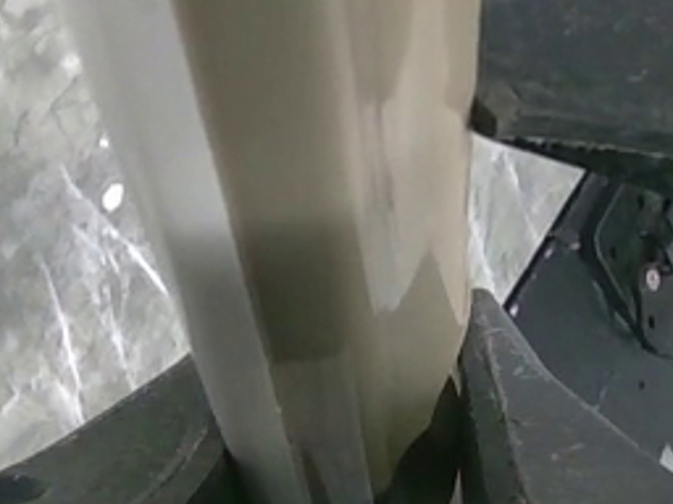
What is the true 3D distance from the surface at (9,486) to the surface at (169,463)? Answer in a sentence.
My estimate is 1.2 centimetres.
Quick one: depth of the surface at (9,486)? Tell me briefly.
Maybe 8.1 centimetres.
I want to know how far the surface at (169,463) is from the camera. Tell me briefly.
About 8.6 centimetres.
Please determine whether the surface at (482,355) is closer to the camera than the surface at (561,295).
yes
Check: the surface at (548,326) nearer than 95 centimetres to camera?
yes
I need the actual distance from the surface at (548,326) to the surface at (503,255), not the on-screen one. Tell me briefly.
Just about 3.7 centimetres.
